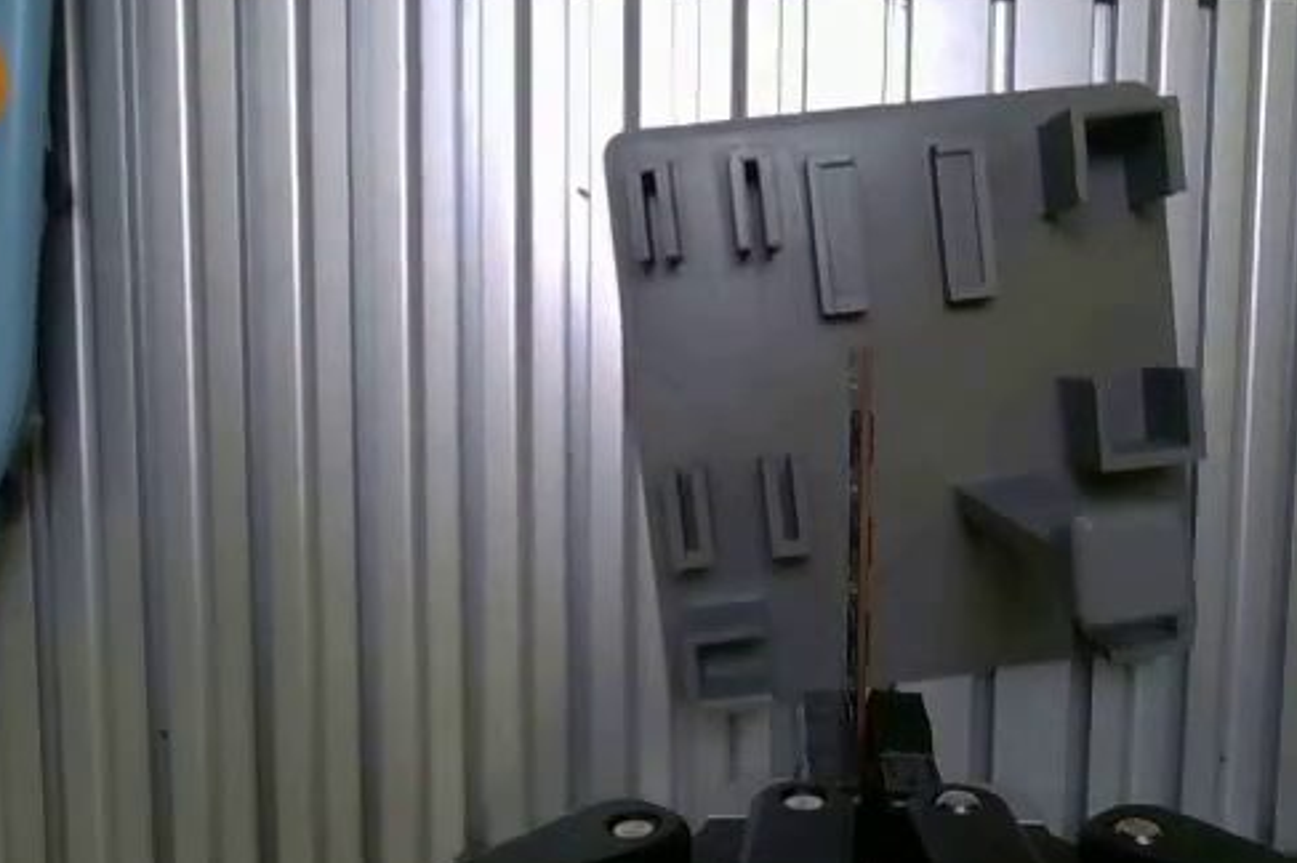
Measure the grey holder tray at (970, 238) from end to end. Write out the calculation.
True size ≈ 21.4 cm
Edges: (887, 109), (944, 673)
Apparent size = √((944 - 887)² + (673 - 109)²) = 567 px
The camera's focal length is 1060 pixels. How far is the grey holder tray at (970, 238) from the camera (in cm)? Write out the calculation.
Depth = focal length · true size / apparent size = 1060 · 21.4 / 567 = 40.0 cm
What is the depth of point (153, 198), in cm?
38.0
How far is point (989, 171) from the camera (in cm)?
38.8
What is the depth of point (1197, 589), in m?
0.41
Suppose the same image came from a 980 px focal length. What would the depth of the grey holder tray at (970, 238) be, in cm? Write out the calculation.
Depth = focal length · true size / apparent size = 980 · 21.4 / 567 = 37.0 cm
